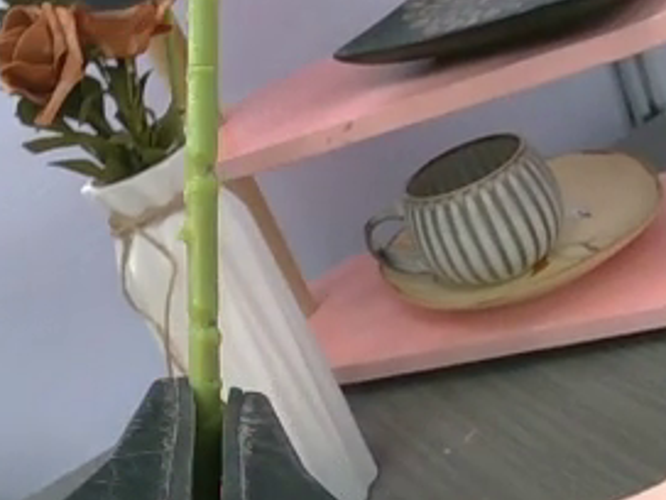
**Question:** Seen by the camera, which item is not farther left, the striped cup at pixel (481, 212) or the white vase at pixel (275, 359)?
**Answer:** the striped cup

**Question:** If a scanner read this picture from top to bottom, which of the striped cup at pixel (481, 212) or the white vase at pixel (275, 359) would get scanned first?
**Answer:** the striped cup

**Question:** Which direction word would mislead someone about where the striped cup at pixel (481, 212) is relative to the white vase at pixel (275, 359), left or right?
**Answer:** left

